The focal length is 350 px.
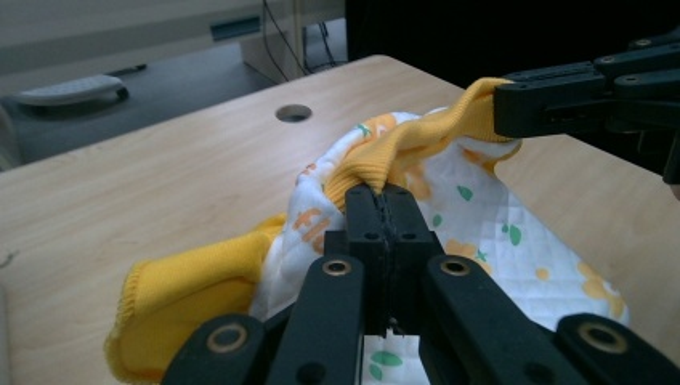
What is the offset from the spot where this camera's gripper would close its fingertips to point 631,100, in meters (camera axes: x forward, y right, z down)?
(0.017, 0.100, -0.042)

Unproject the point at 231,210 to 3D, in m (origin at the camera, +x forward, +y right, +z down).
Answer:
(0.336, -0.105, 0.017)

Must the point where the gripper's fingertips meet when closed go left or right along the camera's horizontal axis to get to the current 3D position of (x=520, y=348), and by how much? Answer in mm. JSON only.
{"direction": "right", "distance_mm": 17}

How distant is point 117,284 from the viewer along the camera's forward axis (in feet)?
0.898

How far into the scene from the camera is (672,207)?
350 mm

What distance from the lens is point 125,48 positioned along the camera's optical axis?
1154 mm

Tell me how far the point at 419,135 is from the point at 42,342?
0.289 meters

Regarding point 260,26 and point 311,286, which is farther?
point 260,26

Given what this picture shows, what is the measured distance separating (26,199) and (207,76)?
1622mm

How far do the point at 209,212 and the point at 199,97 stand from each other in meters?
1.473

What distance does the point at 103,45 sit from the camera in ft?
3.649

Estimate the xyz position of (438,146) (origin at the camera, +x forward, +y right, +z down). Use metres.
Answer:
(0.141, 0.040, -0.019)

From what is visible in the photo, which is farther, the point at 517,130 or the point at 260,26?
the point at 260,26

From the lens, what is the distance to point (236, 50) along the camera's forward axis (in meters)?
2.044

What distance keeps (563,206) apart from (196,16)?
4.356ft

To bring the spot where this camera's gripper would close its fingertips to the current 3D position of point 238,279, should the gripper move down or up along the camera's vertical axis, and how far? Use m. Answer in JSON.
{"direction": "down", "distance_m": 0.019}

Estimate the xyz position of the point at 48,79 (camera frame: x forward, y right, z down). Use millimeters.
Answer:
(1071, -904, -352)

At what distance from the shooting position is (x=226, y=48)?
2.057 metres

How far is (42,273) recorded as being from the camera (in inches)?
10.99

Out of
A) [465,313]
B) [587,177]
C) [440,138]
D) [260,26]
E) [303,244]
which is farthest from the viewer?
[260,26]

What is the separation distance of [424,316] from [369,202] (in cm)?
3.1

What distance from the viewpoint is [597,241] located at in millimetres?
315

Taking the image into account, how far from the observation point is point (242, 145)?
417 mm

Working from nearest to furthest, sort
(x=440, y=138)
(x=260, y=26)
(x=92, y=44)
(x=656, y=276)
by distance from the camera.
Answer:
(x=440, y=138), (x=656, y=276), (x=92, y=44), (x=260, y=26)

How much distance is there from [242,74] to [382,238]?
1922mm

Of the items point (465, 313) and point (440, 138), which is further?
point (440, 138)

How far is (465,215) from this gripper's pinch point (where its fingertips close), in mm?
73
